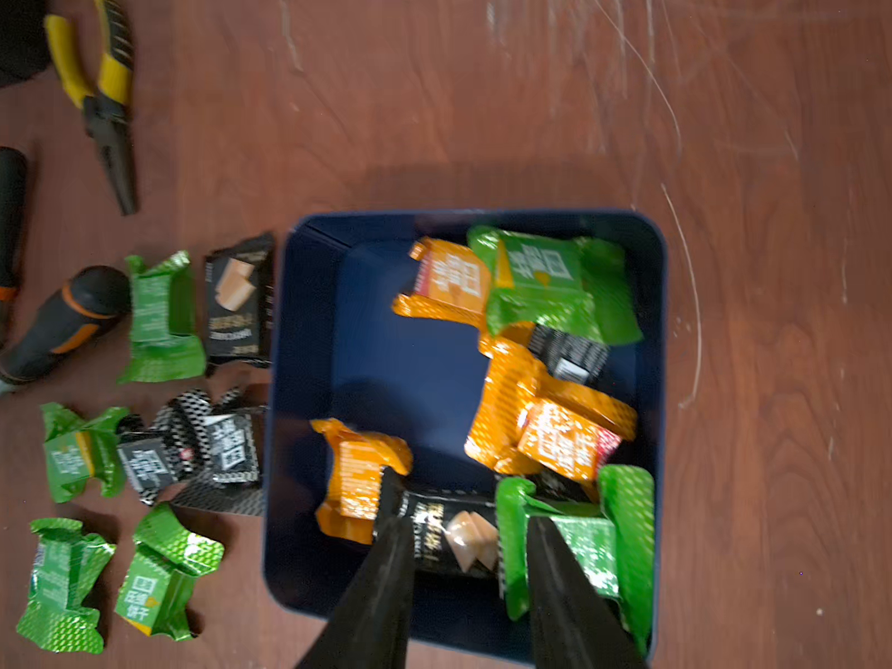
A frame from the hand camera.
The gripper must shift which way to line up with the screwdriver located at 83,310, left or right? left
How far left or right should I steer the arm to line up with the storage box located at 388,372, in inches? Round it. left 2 in
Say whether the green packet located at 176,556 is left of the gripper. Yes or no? yes
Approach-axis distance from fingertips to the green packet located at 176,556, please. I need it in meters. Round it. 0.09 m
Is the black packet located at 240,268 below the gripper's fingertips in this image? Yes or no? no
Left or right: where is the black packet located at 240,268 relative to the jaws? left
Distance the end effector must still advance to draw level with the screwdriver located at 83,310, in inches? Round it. 6 in
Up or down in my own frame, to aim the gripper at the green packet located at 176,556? down
